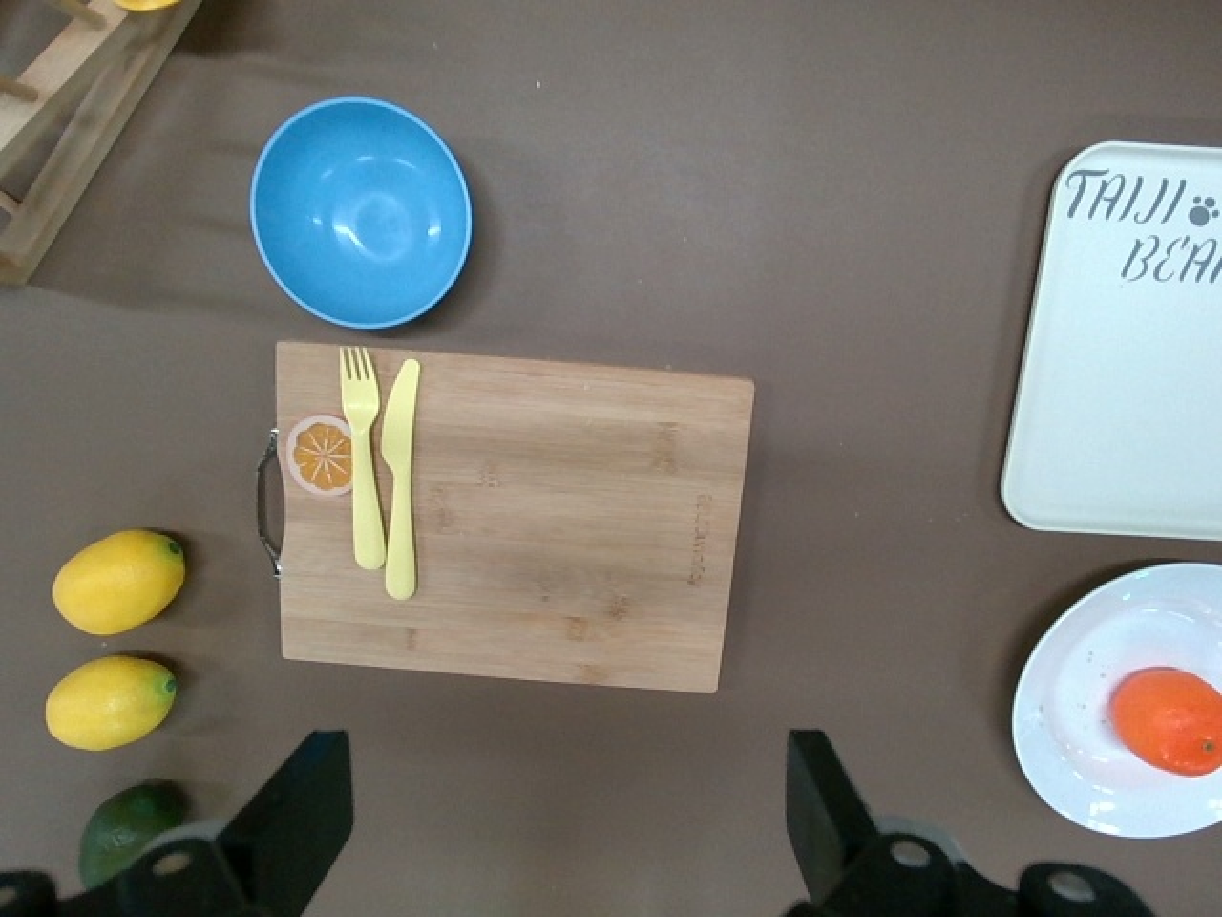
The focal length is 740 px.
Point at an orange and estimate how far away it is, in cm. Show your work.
Position in the image: (1165, 711)
Edge pixels: (1165, 669), (1165, 768)
Size in pixels = 768 - 669 = 99 px
True size ≈ 7.0 cm
Distance = focal length * true size / size in pixels = 740 * 7.0 / 99 = 52.3 cm
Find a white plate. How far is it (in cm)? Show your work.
Position in the image: (1114, 453)
Edge pixels: (1112, 142), (1112, 532)
Size in pixels = 532 - 142 = 390 px
True size ≈ 26.8 cm
Distance = focal length * true size / size in pixels = 740 * 26.8 / 390 = 50.9 cm
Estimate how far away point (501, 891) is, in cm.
60.9
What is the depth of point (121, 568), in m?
0.496
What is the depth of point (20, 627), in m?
0.558
